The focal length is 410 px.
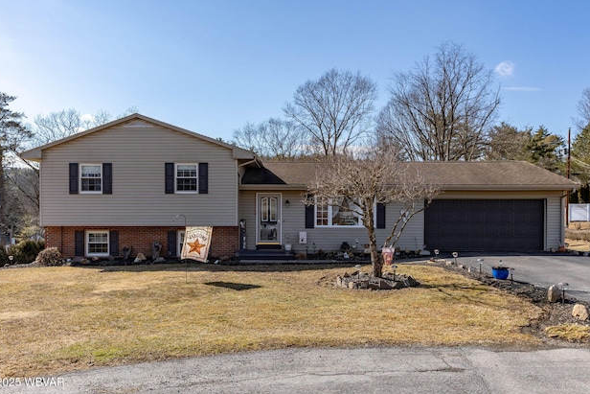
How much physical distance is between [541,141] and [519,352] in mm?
37917

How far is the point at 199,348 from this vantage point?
5433mm

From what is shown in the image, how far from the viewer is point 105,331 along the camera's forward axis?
6437mm

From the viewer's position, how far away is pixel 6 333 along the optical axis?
6433mm

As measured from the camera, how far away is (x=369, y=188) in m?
9.89

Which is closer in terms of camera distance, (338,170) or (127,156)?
(338,170)

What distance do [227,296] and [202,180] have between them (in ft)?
22.3

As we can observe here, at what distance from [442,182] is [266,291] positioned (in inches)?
372

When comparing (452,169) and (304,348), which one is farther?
(452,169)

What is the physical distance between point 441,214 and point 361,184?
7590mm

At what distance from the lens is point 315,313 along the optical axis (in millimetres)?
7445

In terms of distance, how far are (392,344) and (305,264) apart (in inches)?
336

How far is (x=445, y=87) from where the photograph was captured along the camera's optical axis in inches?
1292

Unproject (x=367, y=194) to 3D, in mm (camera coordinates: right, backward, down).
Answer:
(1765, -9950, -70)

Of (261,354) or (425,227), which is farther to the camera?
(425,227)

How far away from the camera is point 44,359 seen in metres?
5.11

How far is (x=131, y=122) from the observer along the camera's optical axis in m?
15.0

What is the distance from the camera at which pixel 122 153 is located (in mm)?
15029

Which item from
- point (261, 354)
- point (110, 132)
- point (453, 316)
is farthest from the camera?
point (110, 132)

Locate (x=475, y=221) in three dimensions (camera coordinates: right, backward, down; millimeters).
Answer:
(7153, -16179, 987)

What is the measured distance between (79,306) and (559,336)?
8556mm

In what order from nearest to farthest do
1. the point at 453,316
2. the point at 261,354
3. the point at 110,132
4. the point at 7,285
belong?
the point at 261,354, the point at 453,316, the point at 7,285, the point at 110,132

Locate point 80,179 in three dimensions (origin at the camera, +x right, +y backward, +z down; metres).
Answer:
(-7.97, -15.08, -0.64)
